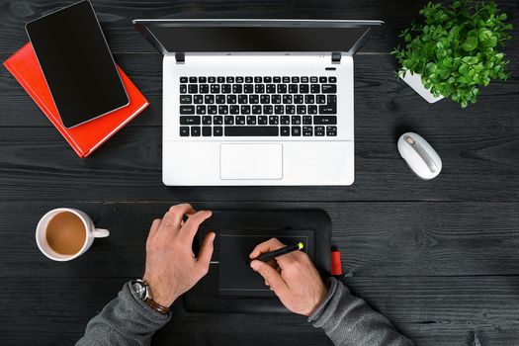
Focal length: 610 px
Along the camera's viewing axis, the black keyboard key at (x=251, y=130) is 104.2 cm out.
Between the laptop keyboard at (x=259, y=106) and the laptop at (x=258, y=100), the distance is 1.0 cm.
The red notebook at (x=46, y=104) and the coffee cup at (x=66, y=233) sit about 22.5 cm from each other.
The laptop keyboard has a depth from the camera of 104.2 cm.
The 3D distance between the black keyboard key at (x=251, y=130) and pixel (x=429, y=72) comes to 30.7 cm.
